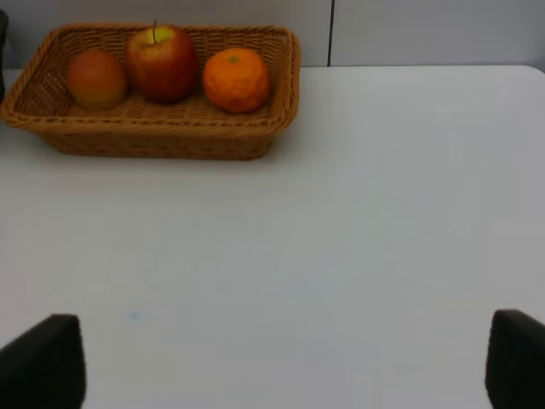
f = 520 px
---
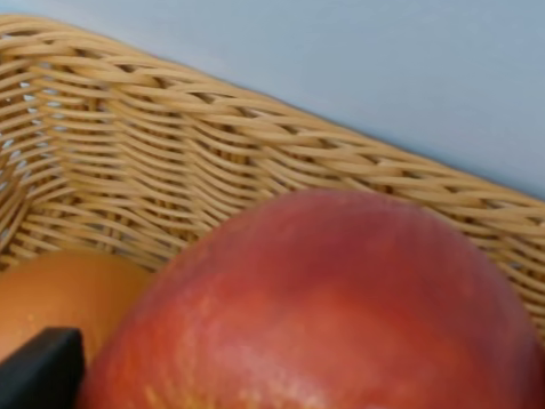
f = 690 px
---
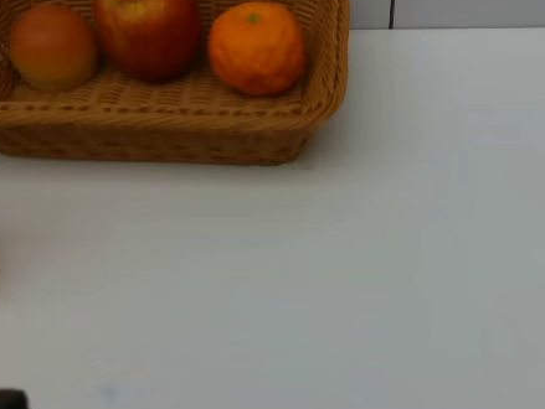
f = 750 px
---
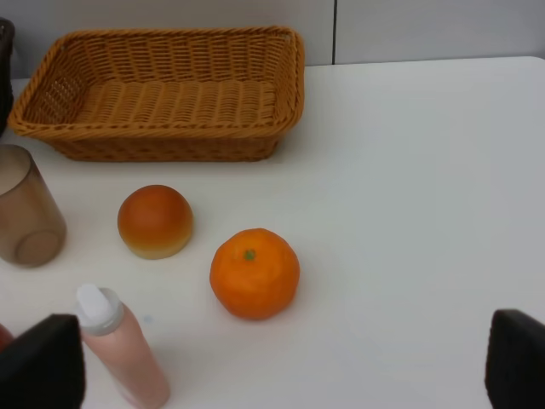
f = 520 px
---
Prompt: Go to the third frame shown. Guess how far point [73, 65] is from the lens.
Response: Roughly 60.9 centimetres from the viewpoint.

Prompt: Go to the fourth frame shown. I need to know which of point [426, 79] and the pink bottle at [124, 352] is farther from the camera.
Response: Point [426, 79] lies farther out.

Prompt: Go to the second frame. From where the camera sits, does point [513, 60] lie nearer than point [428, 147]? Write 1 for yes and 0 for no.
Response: 1

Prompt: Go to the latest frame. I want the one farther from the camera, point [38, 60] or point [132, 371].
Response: Point [38, 60] is further.

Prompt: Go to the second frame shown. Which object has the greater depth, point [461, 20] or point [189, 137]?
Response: Probably point [189, 137].

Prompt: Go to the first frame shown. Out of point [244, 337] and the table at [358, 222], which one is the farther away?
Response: It's the table at [358, 222].

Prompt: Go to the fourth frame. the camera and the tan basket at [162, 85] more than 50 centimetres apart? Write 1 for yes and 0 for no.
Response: 1

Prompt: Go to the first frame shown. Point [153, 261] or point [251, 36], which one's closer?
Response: Point [153, 261] is closest.

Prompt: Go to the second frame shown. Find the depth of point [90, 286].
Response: Point [90, 286] sits about 19.4 centimetres away.

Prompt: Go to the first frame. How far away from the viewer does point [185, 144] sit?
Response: About 53.5 centimetres.

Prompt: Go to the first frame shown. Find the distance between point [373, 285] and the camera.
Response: Estimated at 45.8 centimetres.

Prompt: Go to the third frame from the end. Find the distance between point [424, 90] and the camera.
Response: Estimated at 19.3 centimetres.

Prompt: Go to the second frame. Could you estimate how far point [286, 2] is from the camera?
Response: Estimated at 18.5 centimetres.

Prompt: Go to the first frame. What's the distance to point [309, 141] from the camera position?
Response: Maybe 58.8 centimetres.

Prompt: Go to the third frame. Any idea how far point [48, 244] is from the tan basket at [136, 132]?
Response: 9.6 centimetres

